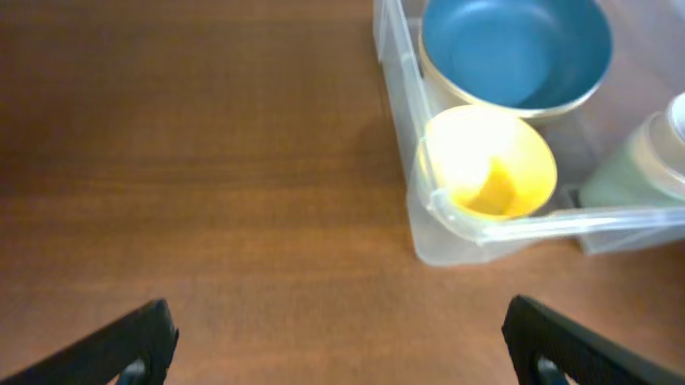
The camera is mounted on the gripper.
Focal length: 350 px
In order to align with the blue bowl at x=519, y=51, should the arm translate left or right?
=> Right.
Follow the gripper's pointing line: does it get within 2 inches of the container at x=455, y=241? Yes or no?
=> No.
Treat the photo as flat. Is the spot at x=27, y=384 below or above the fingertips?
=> Below.
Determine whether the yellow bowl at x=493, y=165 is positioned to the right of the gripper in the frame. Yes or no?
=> Yes.
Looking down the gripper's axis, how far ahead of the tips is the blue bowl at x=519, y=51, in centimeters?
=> 39.0 centimeters.
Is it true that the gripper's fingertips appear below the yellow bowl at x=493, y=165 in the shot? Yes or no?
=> Yes.
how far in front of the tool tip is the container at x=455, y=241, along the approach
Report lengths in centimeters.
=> 12.5 centimeters.
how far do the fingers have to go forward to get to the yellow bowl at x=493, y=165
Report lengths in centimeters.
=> 26.4 centimeters.
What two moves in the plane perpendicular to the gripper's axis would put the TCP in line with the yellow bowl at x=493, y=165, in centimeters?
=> Right: 15.5 centimeters, down: 5.9 centimeters.
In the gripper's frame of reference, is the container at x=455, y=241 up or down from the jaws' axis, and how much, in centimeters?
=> Down: 6.0 centimeters.
